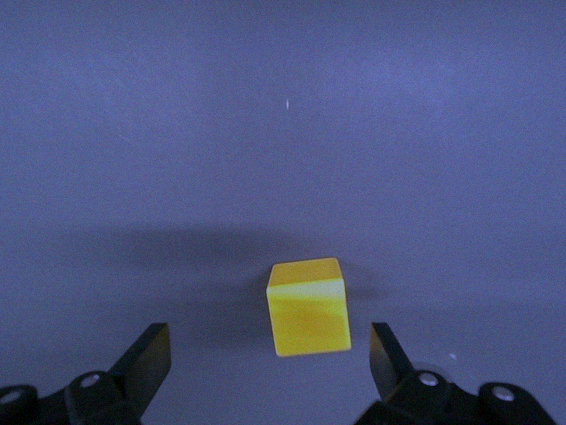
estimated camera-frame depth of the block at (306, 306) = 8.3 in.
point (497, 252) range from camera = 10.3 in.
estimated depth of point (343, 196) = 10.2 in.
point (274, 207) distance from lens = 10.4 in.
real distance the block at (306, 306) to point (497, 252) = 6.4 in.
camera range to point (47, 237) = 10.8 in.
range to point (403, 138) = 9.9 in.
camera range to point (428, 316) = 10.7 in.
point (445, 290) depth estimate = 10.6 in.
